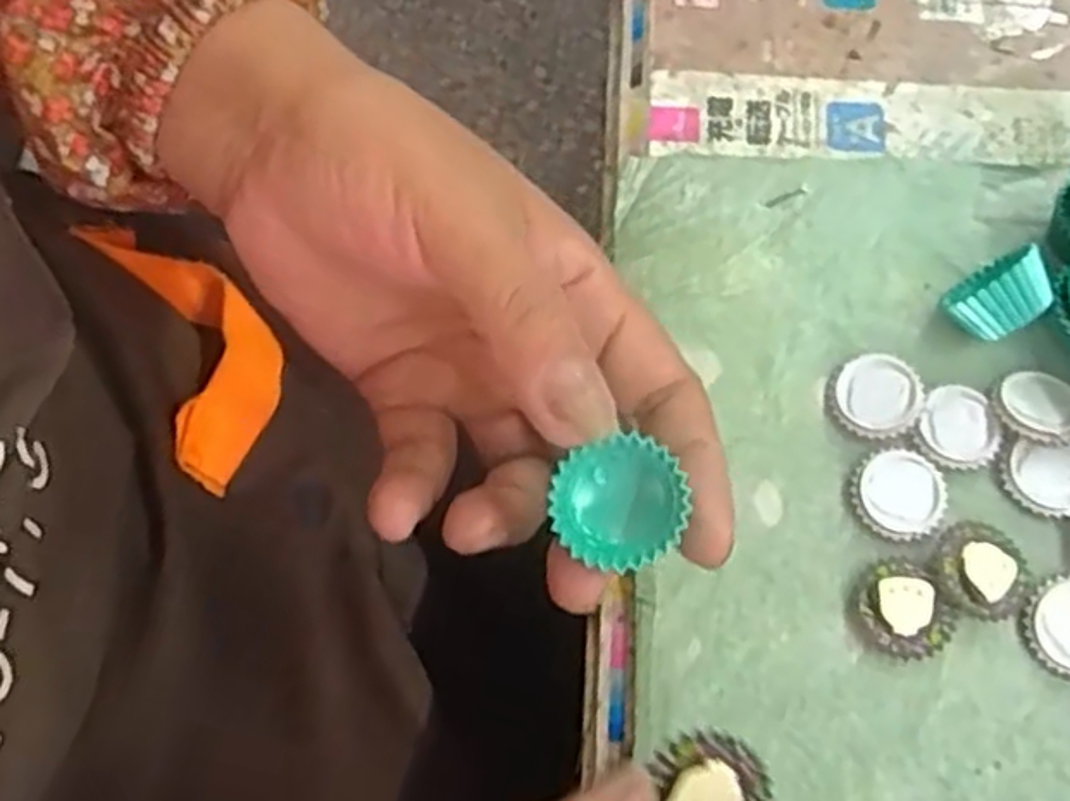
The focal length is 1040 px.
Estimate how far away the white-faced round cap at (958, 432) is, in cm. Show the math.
Edges: (914, 428), (1001, 428)
True size: about 2.6 cm
Size in pixels = 1001 - 914 = 87 px
Depth = focal length * true size / size in pixels = 1040 * 2.6 / 87 = 31.1 cm
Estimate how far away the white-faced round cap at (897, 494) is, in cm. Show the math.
Edges: (847, 493), (948, 493)
True size: about 3.0 cm
Size in pixels = 948 - 847 = 101 px
Depth = focal length * true size / size in pixels = 1040 * 3.0 / 101 = 30.9 cm
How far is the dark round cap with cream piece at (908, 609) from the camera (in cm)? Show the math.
Edges: (848, 609), (950, 609)
True size: about 2.9 cm
Size in pixels = 950 - 848 = 102 px
Depth = focal length * true size / size in pixels = 1040 * 2.9 / 102 = 29.6 cm
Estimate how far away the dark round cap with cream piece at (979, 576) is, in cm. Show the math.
Edges: (931, 570), (1027, 571)
True size: about 2.8 cm
Size in pixels = sqrt((1027 - 931)^2 + (571 - 570)^2) = 96 px
Depth = focal length * true size / size in pixels = 1040 * 2.8 / 96 = 30.3 cm
